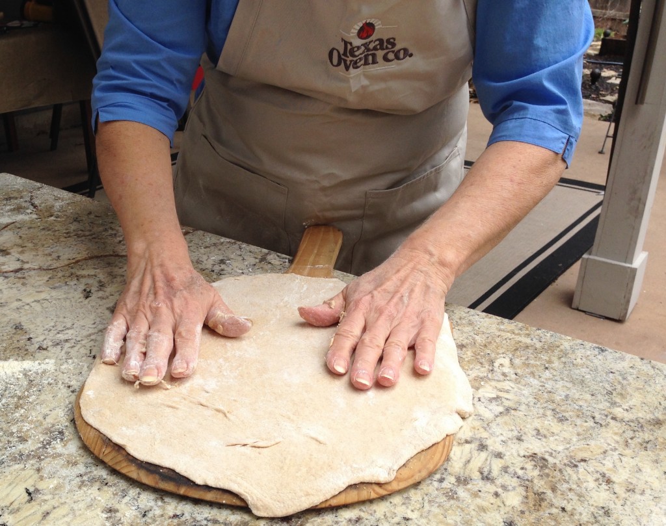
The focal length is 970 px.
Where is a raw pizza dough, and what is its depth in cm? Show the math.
Location: (279, 407)
Edges: (82, 407), (471, 405)
Size in the image = √((471 − 82)² + (407 − 405)²) = 389 px
Physical size ≈ 39.0 cm
Distance = focal length × physical size / size in the image = 970 × 39.0 / 389 = 97.2 cm
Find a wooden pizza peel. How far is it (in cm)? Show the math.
Location: (172, 481)
Edges: (119, 471), (452, 436)
Size in the image = √((452 − 119)² + (471 − 436)²) = 335 px
Physical size ≈ 32.1 cm
Distance = focal length × physical size / size in the image = 970 × 32.1 / 335 = 92.9 cm
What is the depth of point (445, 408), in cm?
98.4
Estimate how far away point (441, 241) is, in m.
1.123
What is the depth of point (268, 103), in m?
1.297
